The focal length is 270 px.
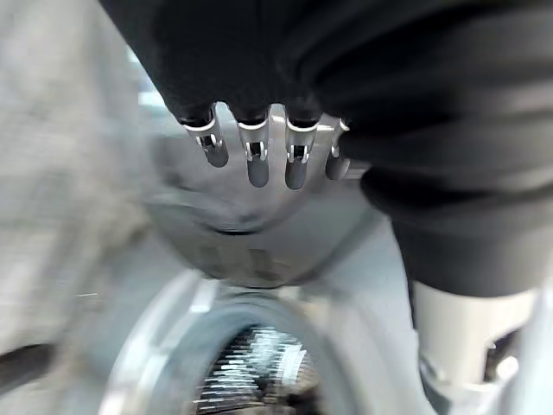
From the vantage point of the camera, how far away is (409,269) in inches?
2.73

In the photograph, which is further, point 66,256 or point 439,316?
point 66,256

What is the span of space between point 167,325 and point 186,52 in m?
0.403

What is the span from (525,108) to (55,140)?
25.02 inches

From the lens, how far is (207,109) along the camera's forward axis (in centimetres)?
10.6

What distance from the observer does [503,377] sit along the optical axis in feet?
0.223

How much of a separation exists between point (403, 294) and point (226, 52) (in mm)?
225

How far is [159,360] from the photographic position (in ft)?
1.270

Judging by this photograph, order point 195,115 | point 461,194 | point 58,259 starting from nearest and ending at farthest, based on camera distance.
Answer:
1. point 461,194
2. point 195,115
3. point 58,259

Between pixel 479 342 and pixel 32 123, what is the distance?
0.640m

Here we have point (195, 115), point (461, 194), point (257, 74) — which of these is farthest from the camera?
point (195, 115)

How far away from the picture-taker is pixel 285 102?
0.276 ft

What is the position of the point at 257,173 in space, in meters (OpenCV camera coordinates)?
(-0.016, -0.033, 0.180)

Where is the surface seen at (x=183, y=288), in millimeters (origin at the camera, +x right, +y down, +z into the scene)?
(-140, 93, 391)

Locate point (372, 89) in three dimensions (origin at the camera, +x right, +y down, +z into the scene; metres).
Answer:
(0.017, -0.025, 0.051)

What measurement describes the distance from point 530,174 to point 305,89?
0.162 ft

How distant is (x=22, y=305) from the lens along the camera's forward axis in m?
0.464

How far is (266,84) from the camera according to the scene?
0.075m

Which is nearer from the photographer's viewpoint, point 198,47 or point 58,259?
point 198,47

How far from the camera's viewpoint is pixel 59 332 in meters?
0.499

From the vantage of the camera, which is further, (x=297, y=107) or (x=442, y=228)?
(x=297, y=107)

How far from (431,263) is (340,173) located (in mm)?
113

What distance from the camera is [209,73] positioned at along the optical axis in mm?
77
